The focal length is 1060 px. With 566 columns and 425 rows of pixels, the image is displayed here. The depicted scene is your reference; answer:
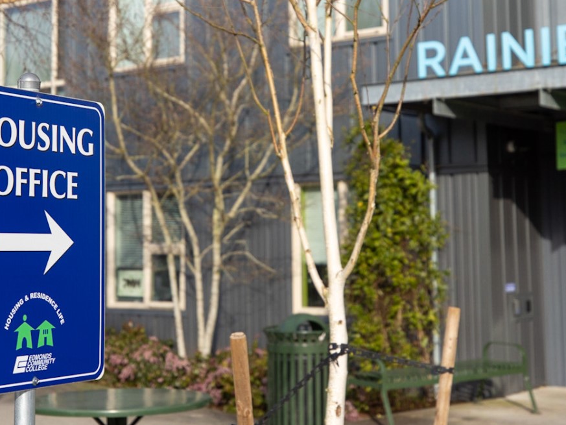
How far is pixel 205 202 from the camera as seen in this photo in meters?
12.5

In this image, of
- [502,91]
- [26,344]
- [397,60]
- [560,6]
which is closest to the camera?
[26,344]

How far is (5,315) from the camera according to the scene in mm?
2665

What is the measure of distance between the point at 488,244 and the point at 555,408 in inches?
67.3

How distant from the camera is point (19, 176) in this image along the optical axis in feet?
9.02

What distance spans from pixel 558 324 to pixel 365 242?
8.60 feet

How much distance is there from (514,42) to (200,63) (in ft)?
12.6

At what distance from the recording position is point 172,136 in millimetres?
11603

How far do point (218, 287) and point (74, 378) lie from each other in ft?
30.3

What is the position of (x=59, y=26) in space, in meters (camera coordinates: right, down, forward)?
(-2.60, -2.15, 12.22)

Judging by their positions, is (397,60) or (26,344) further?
(397,60)

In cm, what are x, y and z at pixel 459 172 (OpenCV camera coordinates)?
(179, -41, 1079)

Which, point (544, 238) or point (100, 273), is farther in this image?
point (544, 238)

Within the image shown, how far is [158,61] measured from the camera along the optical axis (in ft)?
40.5

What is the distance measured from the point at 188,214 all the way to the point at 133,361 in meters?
2.05

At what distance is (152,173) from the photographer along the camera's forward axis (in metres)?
12.5

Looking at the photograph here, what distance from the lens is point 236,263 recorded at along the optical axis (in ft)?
40.6

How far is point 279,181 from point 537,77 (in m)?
3.79

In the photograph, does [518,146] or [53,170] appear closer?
[53,170]

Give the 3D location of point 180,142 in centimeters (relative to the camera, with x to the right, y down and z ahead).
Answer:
(-117, -80, 1201)

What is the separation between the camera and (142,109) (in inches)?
474

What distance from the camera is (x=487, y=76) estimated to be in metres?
9.24

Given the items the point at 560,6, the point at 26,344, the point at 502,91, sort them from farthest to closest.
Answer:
the point at 560,6 > the point at 502,91 > the point at 26,344
